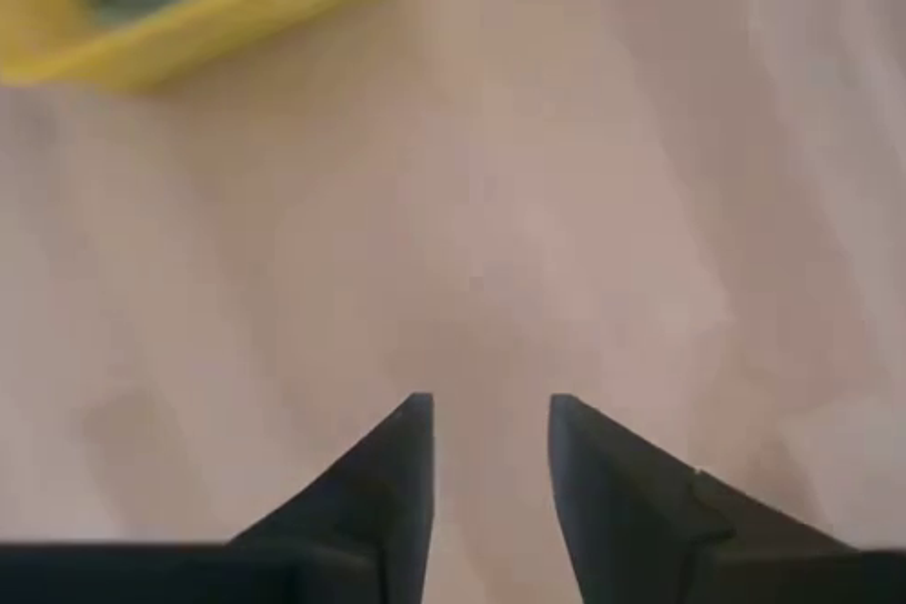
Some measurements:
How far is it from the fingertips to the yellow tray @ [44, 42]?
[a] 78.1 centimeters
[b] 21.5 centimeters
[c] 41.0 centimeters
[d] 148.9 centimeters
[b] 21.5 centimeters
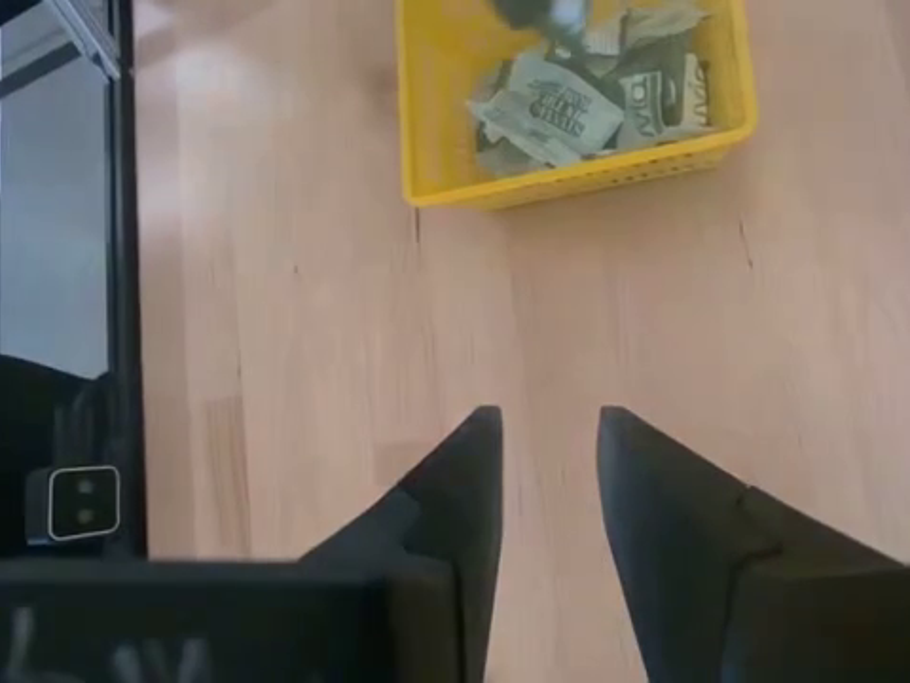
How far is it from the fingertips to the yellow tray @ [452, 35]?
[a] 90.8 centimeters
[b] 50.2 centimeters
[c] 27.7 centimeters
[c] 27.7 centimeters
